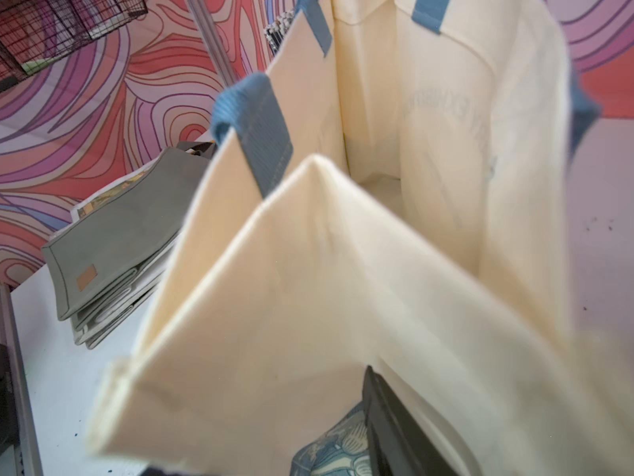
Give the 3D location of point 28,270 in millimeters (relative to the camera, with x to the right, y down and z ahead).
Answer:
(-656, 69, 562)

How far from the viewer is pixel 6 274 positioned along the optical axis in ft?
1.762

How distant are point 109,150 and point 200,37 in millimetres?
373

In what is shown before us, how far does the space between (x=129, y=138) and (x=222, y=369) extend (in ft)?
2.561

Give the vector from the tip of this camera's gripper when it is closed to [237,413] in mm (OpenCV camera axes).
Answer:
(-20, 1, -13)

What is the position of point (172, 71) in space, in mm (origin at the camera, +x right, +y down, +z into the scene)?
(-382, -411, 680)

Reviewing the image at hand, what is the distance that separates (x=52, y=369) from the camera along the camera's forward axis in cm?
35.9

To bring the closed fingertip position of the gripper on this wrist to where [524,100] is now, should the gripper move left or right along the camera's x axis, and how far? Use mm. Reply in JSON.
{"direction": "right", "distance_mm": 81}

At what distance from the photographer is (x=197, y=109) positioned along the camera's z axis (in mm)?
760

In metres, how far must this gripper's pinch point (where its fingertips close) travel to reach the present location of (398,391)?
0.043

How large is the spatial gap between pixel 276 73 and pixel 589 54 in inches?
18.78

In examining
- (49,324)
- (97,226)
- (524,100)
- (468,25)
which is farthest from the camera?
(97,226)

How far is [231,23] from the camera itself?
671 millimetres

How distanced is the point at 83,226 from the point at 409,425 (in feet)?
2.074

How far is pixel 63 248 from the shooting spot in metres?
0.456

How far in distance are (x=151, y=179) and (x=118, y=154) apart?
0.654ft

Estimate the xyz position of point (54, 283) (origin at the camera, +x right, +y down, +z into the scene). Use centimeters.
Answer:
(-42.4, 6.8, 40.2)

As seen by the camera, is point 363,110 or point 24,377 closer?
point 363,110

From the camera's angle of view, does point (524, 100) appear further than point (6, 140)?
No

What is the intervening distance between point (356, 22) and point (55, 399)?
0.534 m

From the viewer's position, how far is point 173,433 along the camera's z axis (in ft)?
0.193

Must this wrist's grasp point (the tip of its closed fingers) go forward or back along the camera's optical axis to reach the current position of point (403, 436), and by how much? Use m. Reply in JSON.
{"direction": "back", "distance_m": 0.028}

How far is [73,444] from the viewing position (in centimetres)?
28.5

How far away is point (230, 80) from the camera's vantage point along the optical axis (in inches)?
30.90

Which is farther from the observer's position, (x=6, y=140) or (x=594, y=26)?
(x=6, y=140)

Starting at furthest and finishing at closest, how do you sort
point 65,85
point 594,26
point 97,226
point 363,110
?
1. point 65,85
2. point 97,226
3. point 594,26
4. point 363,110

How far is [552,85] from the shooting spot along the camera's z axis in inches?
3.60
